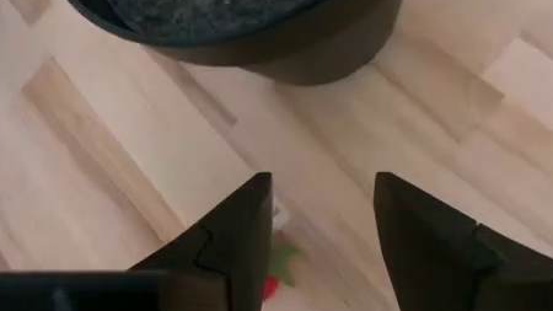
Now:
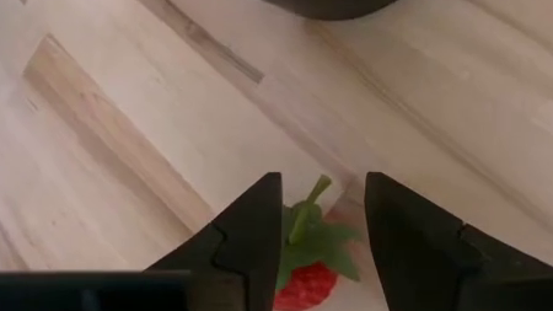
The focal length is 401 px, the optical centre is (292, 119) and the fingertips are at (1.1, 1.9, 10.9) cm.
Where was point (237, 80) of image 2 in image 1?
[214, 120]
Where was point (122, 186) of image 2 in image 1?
[105, 197]
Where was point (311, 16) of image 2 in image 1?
[280, 80]
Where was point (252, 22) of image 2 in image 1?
[232, 77]
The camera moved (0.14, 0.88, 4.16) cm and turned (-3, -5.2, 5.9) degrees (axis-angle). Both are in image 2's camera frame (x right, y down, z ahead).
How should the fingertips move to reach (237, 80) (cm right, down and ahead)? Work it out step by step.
Same point in image 1: (214, 120)
Lens distortion: small
Without the rotation = (214, 120) rotated by (3, 5.2, -5.9) degrees = (251, 105)
Disparity in y = 105 - 80 = 25 px
Pixels from centre = 105 - 119 = -14 px
Depth = (focal length * move down - pixels from centre * move ahead) / disparity = (401 * 0.88 - (-14) * 4.16) / 25 = (352.88 - (-58.24)) / 25 = 411.12 / 25 = 16.4 cm
Right of the camera = (x - centre x) * depth / focal length = (237 - 292) * 16.4 / 401 = -2.2 cm
Down from the camera = (y - centre y) * depth / focal length = (80 - 119) * 16.4 / 401 = -1.6 cm
Offset = (right, down, depth) - fingertips = (-2.2, -1.6, 16.4) - (1.1, 1.9, 10.9) = (-3.3, -3.5, 5.5) cm
Would the fingertips close on that exact spot? no
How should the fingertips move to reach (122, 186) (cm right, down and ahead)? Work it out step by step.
Same point in image 1: (105, 197)
Lens distortion: small
Without the rotation = (105, 197) rotated by (3, 5.2, -5.9) degrees = (157, 189)
Disparity in x = 157 - 122 = 35 px
Pixels from centre = 157 - 292 = -135 px
Depth = (focal length * move right - pixels from centre * move ahead) / disparity = (401 * 0.14 - (-135) * 4.16) / 35 = (56.14 - (-561.6)) / 35 = 617.74 / 35 = 17.6 cm
Right of the camera = (x - centre x) * depth / focal length = (122 - 292) * 17.6 / 401 = -7.5 cm
Down from the camera = (y - centre y) * depth / focal length = (186 - 119) * 17.6 / 401 = 2.9 cm
Offset = (right, down, depth) - fingertips = (-7.5, 2.9, 17.6) - (1.1, 1.9, 10.9) = (-8.6, 1.0, 6.7) cm
Would the fingertips close on that exact spot? no
